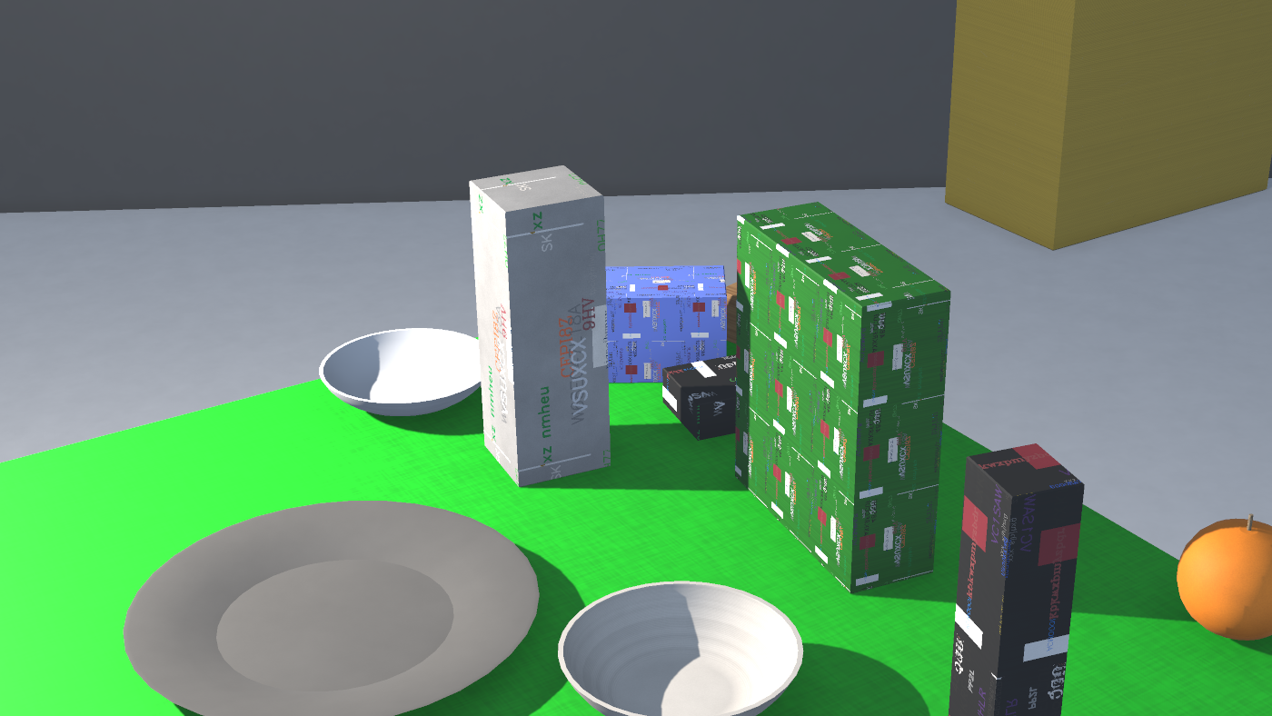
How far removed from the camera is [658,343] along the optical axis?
1401 millimetres

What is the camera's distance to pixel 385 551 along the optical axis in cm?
118.4

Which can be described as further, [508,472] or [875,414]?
[508,472]

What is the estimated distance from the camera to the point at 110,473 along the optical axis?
1.30 metres

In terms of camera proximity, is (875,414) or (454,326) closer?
(875,414)

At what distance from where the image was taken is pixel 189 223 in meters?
4.22

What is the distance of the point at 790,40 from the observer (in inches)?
164.99

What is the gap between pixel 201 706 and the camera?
101.8 centimetres

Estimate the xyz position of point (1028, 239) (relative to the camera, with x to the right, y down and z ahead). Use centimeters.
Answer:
(87.1, -26.3, 404.5)

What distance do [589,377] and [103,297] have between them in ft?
9.19

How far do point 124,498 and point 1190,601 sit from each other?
2.331ft

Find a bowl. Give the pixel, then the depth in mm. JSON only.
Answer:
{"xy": [403, 371], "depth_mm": 1431}

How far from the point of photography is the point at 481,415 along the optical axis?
137.0cm

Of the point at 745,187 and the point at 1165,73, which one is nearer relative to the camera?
the point at 1165,73

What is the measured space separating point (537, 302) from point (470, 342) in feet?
0.73

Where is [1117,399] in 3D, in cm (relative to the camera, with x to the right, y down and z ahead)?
(88.3, 7.6, 333.5)

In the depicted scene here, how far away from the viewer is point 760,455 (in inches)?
48.47

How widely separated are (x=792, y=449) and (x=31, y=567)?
0.50m
